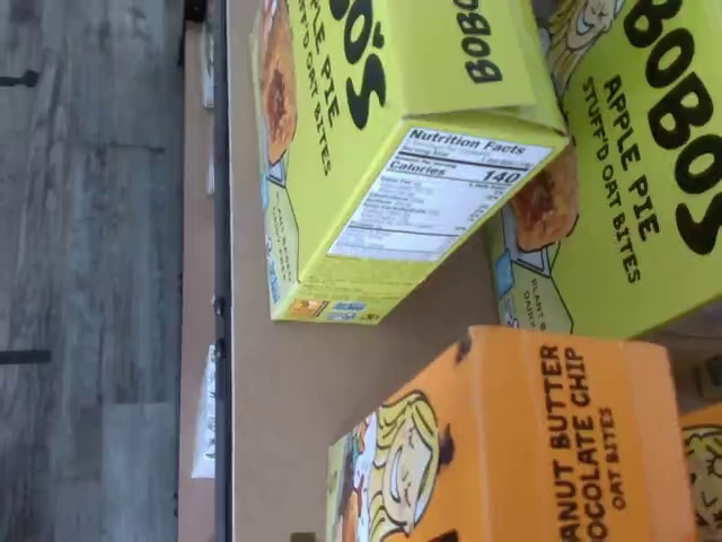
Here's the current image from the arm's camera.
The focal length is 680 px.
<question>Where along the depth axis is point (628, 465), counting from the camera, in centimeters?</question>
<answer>14.2 cm</answer>
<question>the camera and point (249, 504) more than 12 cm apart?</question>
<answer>Yes</answer>
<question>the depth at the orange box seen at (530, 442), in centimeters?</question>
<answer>13.9 cm</answer>
